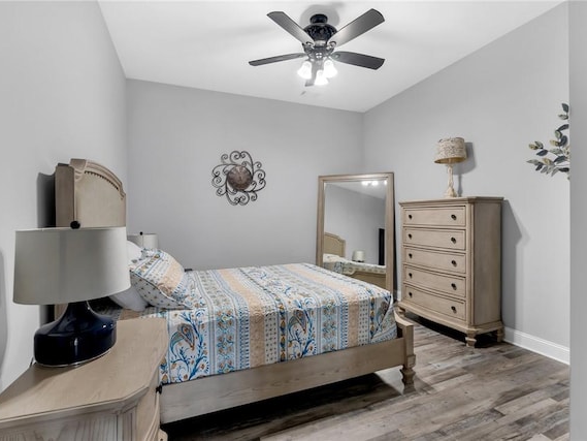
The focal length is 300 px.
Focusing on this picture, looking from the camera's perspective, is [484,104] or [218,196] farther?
[218,196]

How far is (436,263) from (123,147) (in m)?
3.40

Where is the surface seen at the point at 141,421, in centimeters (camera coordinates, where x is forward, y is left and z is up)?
(95, 46, -62)

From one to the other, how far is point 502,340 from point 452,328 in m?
0.42

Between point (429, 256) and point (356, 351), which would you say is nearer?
point (356, 351)

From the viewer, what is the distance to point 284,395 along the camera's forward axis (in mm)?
1871

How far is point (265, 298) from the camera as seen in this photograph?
1936 millimetres

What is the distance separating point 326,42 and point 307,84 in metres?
0.48

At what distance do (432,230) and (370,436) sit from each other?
6.44 ft

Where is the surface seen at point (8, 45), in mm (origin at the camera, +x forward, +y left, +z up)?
(1044, 957, 587)

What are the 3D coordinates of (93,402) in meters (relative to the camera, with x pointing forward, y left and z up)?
(0.76, 0.49, -0.45)

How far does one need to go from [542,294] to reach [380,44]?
8.40 ft

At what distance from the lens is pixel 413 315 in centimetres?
346

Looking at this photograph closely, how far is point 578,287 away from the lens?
58cm

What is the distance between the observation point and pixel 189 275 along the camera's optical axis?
9.10 ft

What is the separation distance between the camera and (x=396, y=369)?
2.30 meters

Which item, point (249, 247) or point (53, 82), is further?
point (249, 247)

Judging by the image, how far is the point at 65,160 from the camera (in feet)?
5.23

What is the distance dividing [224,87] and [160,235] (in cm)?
194

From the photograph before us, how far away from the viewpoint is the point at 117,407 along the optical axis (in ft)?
2.53

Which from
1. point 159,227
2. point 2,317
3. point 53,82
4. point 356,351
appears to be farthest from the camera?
point 159,227

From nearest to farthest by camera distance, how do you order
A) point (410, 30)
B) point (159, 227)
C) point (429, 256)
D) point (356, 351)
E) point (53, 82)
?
point (53, 82) < point (356, 351) < point (410, 30) < point (429, 256) < point (159, 227)

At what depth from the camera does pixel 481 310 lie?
8.64 ft
